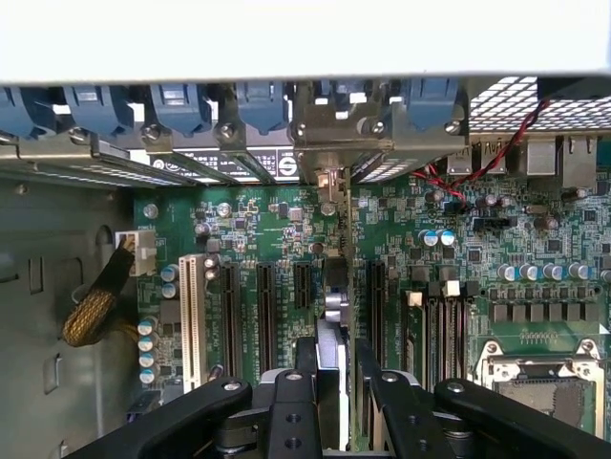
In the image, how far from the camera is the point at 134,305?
8.42 inches

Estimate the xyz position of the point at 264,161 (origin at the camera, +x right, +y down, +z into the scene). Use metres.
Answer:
(-0.014, -0.025, 0.129)

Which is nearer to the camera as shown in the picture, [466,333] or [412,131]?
[412,131]

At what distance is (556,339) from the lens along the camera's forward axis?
0.705 ft

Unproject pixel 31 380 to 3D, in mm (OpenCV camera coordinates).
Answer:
(-106, 57, 144)

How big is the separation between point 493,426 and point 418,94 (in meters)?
0.08

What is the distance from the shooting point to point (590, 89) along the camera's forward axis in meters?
0.08

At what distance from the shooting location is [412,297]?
0.637 ft

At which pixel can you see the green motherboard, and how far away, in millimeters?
[259,230], 213 millimeters

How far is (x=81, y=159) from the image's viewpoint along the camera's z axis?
10.4cm

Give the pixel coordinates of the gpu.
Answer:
(333, 297)

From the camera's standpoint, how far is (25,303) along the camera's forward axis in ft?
0.46

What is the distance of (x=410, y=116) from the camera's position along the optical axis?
92 millimetres

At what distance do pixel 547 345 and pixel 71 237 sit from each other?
0.26 meters

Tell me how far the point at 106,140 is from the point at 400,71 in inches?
3.29

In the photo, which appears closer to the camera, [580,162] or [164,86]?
[164,86]

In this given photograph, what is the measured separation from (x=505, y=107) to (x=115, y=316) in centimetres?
20.5

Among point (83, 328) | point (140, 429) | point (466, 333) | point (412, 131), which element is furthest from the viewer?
point (466, 333)

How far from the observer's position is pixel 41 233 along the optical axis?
15.0cm
